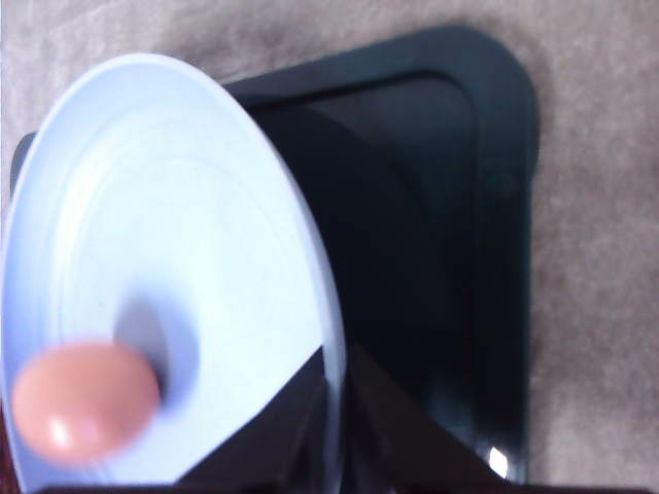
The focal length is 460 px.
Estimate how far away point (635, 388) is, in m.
0.099
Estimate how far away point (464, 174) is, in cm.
11.3
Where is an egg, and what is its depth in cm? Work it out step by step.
Pixel: (85, 398)
Opposite edges: (67, 346), (104, 458)
Span in the image = √((104 - 67)² + (458 - 346)²) = 118 px
Actual span ≈ 4.1 cm
Distance = focal length · actual span / span in the image = 460 · 4.1 / 118 = 16.0 cm
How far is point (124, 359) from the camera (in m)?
0.169
